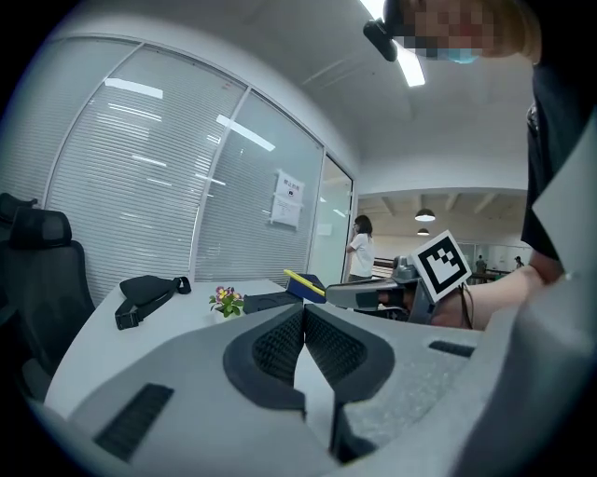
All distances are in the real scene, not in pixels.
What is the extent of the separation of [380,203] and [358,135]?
2.977m

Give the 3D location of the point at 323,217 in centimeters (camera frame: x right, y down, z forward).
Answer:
(28.4, -23.9, 170.6)

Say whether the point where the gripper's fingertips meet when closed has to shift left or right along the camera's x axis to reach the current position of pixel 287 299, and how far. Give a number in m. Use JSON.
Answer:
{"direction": "left", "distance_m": 0.065}

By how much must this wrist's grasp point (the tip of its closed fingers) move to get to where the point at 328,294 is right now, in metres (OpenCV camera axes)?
(0.035, 0.034, 0.090)

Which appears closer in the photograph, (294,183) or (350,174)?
(294,183)

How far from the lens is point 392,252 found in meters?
4.971

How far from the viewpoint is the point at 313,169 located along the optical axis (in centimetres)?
148.2

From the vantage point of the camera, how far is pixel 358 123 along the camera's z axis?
7.254ft

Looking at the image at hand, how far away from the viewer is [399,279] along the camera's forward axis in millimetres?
154

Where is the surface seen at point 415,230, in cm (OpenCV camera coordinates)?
(434.9, -23.9, 444.6)

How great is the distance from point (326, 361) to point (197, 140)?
3.795 feet

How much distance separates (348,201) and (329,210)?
0.586 metres

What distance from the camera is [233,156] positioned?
0.882 metres

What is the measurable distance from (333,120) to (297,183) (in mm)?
1392

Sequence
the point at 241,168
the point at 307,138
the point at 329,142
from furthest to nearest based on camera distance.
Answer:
the point at 329,142, the point at 307,138, the point at 241,168

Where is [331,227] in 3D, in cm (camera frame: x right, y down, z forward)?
(42.4, -12.3, 186.8)

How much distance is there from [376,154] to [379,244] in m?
4.142

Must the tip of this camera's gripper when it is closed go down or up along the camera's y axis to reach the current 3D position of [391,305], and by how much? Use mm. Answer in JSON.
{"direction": "down", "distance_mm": 33}

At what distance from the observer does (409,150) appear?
5.716 feet

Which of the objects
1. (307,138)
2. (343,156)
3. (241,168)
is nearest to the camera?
(241,168)

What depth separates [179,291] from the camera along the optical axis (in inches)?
21.73

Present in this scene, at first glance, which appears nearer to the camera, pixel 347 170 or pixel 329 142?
pixel 329 142

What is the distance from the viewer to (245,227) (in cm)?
100.1

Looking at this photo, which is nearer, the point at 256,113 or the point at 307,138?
the point at 256,113

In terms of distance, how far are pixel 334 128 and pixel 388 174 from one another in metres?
1.136

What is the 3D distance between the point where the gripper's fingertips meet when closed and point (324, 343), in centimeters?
3.6

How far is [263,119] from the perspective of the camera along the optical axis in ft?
3.284
